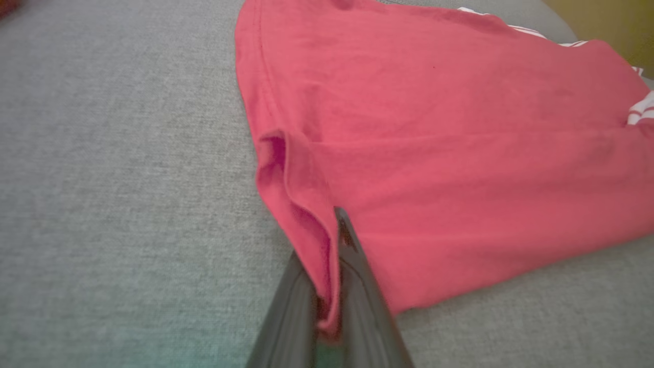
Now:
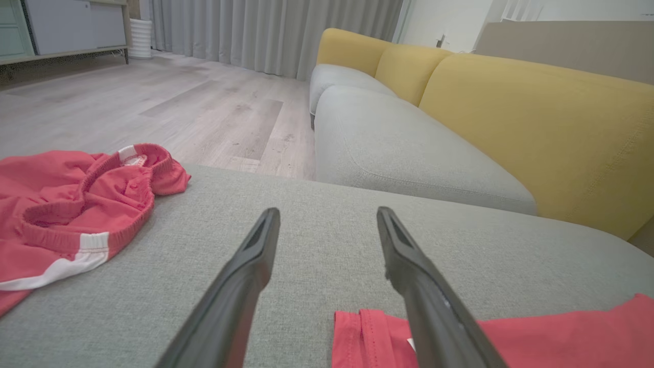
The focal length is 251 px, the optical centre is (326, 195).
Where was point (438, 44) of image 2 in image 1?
out of view
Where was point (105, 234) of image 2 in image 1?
out of view
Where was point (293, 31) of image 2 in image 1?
out of view
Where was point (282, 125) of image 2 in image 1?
out of view
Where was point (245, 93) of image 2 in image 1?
out of view
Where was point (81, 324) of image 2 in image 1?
out of view
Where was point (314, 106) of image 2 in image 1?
out of view
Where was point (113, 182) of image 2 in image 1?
out of view
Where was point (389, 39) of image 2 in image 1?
out of view
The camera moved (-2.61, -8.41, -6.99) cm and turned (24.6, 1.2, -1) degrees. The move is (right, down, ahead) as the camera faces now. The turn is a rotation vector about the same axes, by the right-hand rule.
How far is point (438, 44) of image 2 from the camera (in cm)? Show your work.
Same point in image 1: out of view, so can't triangulate
Depth ≈ 205.6 cm
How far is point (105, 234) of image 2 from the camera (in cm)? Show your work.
Same point in image 1: out of view, so can't triangulate
Depth ≈ 20.2 cm
